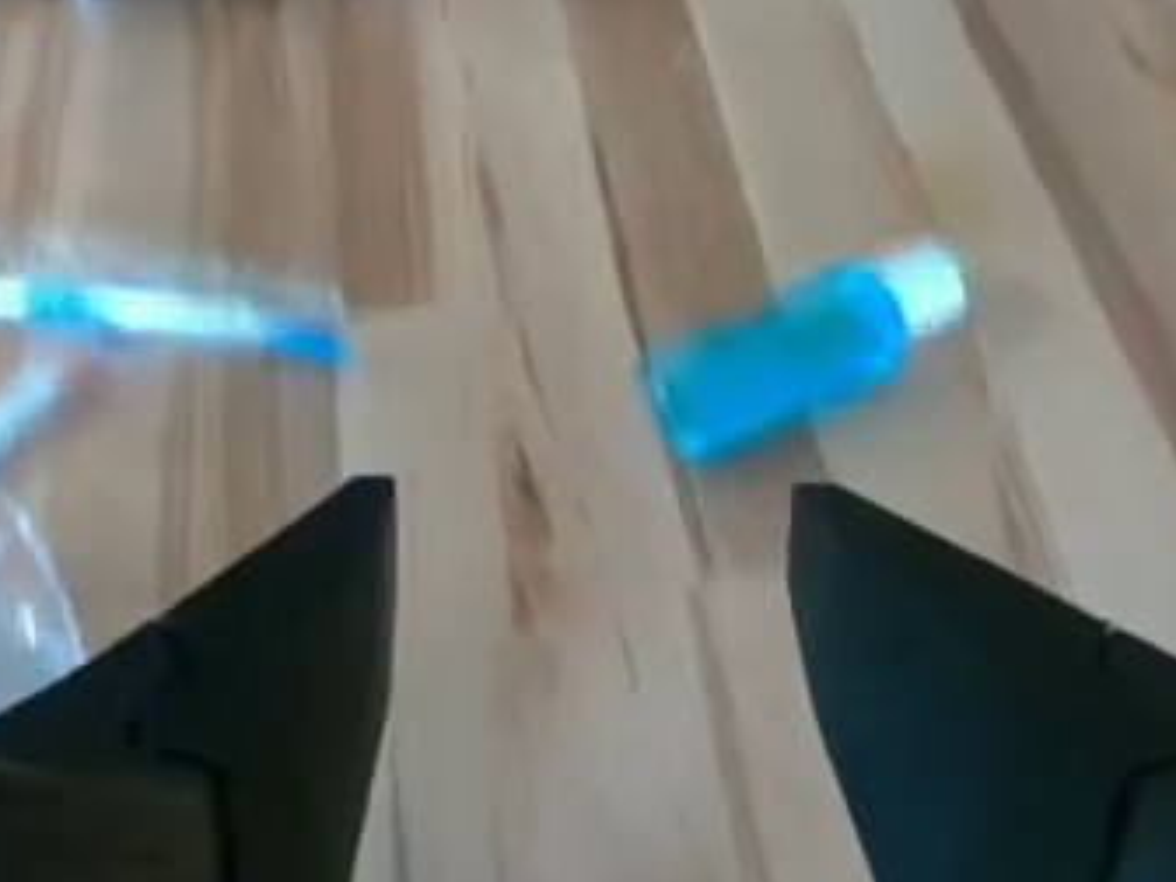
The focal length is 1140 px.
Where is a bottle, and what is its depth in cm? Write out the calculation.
Pixel: (789, 362)
Endpoints: (663, 422), (961, 273)
Apparent size = √((961 - 663)² + (422 - 273)²) = 333 px
Real size ≈ 9.1 cm
Depth = focal length · real size / apparent size = 1140 · 9.1 / 333 = 31.2 cm
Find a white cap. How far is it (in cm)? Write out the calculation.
Pixel: (922, 274)
Endpoints: (907, 249), (948, 330)
Apparent size = √((948 - 907)² + (330 - 249)²) = 91 px
Real size ≈ 2.5 cm
Depth = focal length · real size / apparent size = 1140 · 2.5 / 91 = 31.3 cm
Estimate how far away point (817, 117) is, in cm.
37.1
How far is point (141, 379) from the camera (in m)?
0.351
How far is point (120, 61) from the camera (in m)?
0.433
